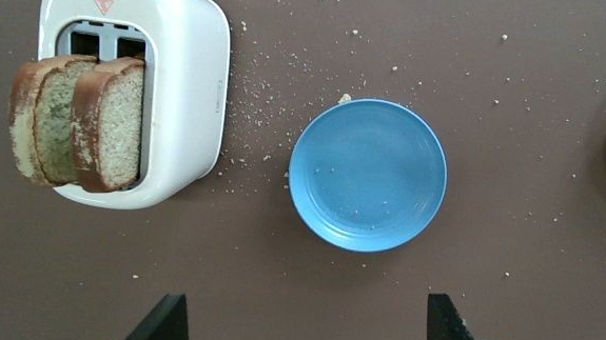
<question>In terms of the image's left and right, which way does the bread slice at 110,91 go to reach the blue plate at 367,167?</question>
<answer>right</answer>
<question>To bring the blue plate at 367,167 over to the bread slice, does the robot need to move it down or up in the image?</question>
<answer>up</answer>
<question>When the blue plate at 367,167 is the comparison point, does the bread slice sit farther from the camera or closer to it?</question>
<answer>closer</answer>
